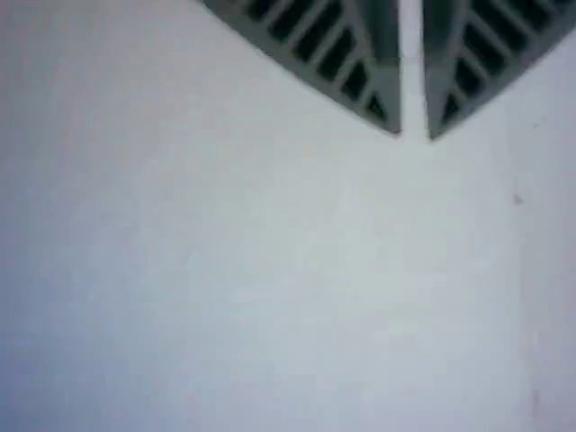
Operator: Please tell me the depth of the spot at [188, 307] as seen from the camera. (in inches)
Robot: The estimated depth of the spot at [188, 307] from the camera is 11.9 in.
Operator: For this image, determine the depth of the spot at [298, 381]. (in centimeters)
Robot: The depth of the spot at [298, 381] is 29.2 cm.
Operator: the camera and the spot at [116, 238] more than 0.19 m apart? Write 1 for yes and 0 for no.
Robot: 1
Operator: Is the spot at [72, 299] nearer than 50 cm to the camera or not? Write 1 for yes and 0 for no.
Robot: 1
